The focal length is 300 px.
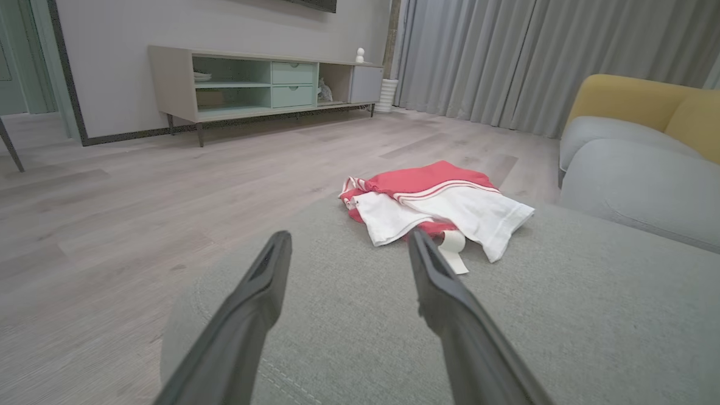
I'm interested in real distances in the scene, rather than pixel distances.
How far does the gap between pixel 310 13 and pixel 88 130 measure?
73.44 inches

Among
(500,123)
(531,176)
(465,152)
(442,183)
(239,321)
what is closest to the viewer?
(239,321)

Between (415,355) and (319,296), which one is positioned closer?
(415,355)

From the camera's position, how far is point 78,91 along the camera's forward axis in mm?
1438

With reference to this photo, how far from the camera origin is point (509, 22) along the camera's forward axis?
127.47 inches

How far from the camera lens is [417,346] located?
219mm

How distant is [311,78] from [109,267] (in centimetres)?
187.5

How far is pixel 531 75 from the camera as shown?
3.278m

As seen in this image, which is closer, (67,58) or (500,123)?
(67,58)

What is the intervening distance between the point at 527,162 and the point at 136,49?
260.4 cm

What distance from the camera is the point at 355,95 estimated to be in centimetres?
279.9

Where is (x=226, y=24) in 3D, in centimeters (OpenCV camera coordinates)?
(-89.1, -118.6, 196.7)

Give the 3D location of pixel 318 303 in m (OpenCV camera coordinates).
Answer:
(-0.036, 0.087, 0.249)

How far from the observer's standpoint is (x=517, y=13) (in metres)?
3.187

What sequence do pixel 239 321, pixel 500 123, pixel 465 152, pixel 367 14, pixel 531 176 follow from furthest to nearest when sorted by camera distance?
1. pixel 500 123
2. pixel 367 14
3. pixel 465 152
4. pixel 531 176
5. pixel 239 321

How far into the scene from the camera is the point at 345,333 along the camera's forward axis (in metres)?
0.227

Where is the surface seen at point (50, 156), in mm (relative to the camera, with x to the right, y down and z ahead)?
(-1542, -231, 1372)

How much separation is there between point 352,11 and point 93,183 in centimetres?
268.5

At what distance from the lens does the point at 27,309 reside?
607 millimetres

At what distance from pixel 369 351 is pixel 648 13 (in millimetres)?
3996

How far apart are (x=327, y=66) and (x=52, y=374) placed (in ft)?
9.066

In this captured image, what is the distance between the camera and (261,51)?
224.3 centimetres

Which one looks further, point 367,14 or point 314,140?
point 367,14
